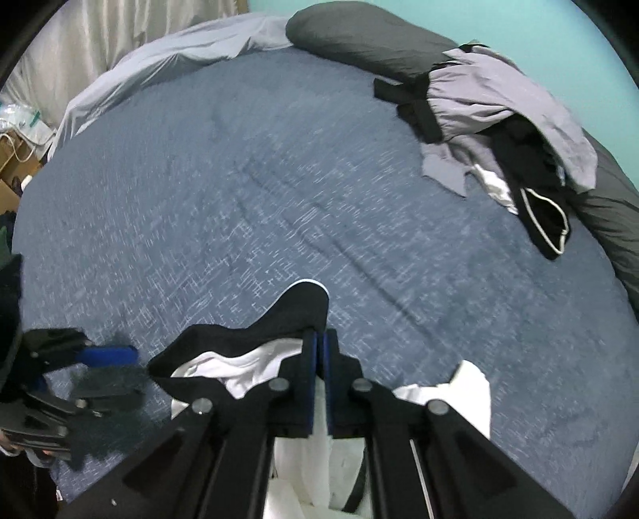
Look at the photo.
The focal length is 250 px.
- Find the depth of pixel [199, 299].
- About 22.7 cm from the camera.
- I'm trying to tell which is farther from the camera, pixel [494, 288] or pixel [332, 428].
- The more distant is pixel [494, 288].
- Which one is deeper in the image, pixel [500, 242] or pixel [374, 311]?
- Pixel [500, 242] sits farther back.
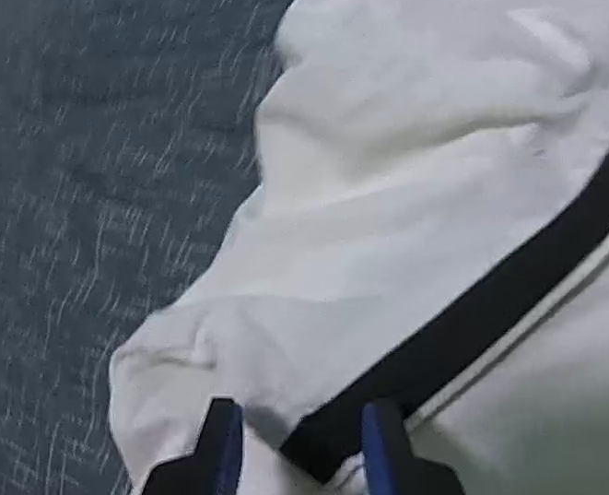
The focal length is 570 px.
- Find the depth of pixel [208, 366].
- About 14.5 cm from the camera.
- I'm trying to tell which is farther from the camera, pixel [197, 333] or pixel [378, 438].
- The more distant is pixel [197, 333].
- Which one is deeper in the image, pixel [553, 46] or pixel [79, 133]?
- Pixel [79, 133] sits farther back.
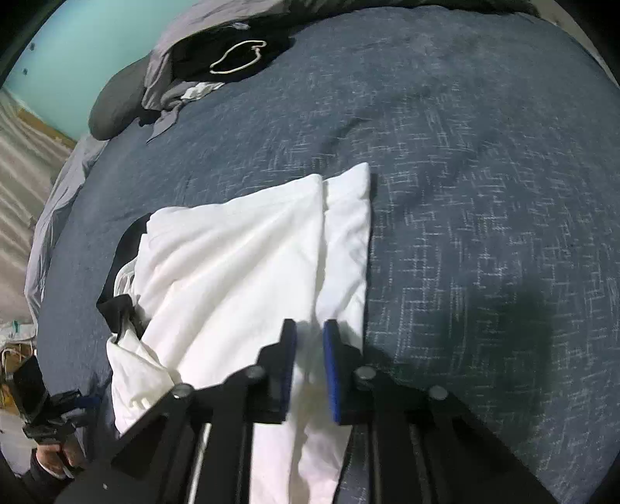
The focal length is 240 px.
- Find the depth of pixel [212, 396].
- About 6.9 cm from the camera.
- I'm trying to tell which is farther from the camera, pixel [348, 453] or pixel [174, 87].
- The more distant is pixel [174, 87].
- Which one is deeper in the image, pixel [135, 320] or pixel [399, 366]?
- Pixel [135, 320] sits farther back.
